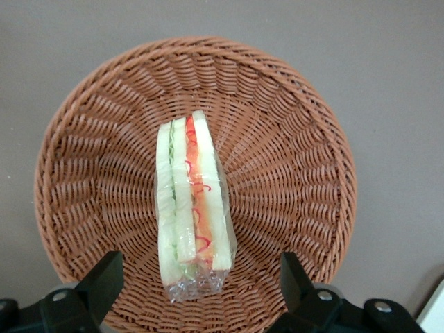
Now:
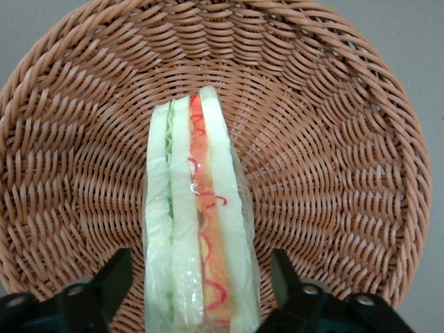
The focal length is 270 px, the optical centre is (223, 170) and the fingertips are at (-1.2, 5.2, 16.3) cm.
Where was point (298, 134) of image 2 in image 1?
[266, 143]
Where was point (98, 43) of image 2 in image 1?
[121, 82]
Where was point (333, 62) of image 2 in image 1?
[285, 94]
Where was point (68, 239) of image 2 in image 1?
[93, 226]
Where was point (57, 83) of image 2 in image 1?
[91, 110]
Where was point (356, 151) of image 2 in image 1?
[307, 155]
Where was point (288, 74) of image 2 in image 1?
[257, 100]
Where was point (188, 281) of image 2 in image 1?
[186, 233]
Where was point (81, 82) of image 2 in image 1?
[107, 108]
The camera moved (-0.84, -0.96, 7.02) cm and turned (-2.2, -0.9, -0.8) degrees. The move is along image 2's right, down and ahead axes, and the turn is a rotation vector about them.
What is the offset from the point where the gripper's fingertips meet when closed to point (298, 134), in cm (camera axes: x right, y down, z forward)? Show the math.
Match in image 1: (266, 143)
Lens distortion: small
With the camera's turn undone = (266, 143) rotated by (2.2, 0.9, 0.8) degrees = (271, 133)
Parallax in x = 271 - 298 = -27 px
Pixels from centre = 271 - 223 = 48 px
Depth = (focal length * move right - pixels from centre * move ahead) / parallax = (270 * (-0.84) - 48 * 7.02) / (-27) = (-226.8 - 336.96) / (-27) = -563.76 / (-27) = 20.9 cm
Right of the camera = (x - centre x) * depth / focal length = (298 - 223) * 20.9 / 270 = 5.8 cm
Down from the camera = (y - centre y) * depth / focal length = (134 - 170) * 20.9 / 270 = -2.8 cm
From the fingertips = (right, down, depth) - fingertips = (5.8, -2.8, 20.9) - (-1.2, 5.2, 16.3) = (7.0, -8.0, 4.6) cm
If I closed now, would that point be between the fingertips? no
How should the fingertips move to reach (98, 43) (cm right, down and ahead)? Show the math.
Match in image 1: (121, 82)
Lens distortion: small
With the camera's turn undone = (121, 82) rotated by (2.2, 0.9, 0.8) degrees = (126, 70)
Parallax in x = 126 - 98 = 28 px
Pixels from centre = 126 - 223 = -97 px
Depth = (focal length * move right - pixels from centre * move ahead) / parallax = (270 * (-0.84) - (-97) * 7.02) / 28 = (-226.8 - (-680.94)) / 28 = 454.14 / 28 = 16.2 cm
Right of the camera = (x - centre x) * depth / focal length = (98 - 223) * 16.2 / 270 = -7.5 cm
Down from the camera = (y - centre y) * depth / focal length = (43 - 170) * 16.2 / 270 = -7.6 cm
From the fingertips = (right, down, depth) - fingertips = (-7.5, -7.6, 16.2) - (-1.2, 5.2, 16.3) = (-6.3, -12.8, -0.1) cm
If I closed now, would that point be between the fingertips? no
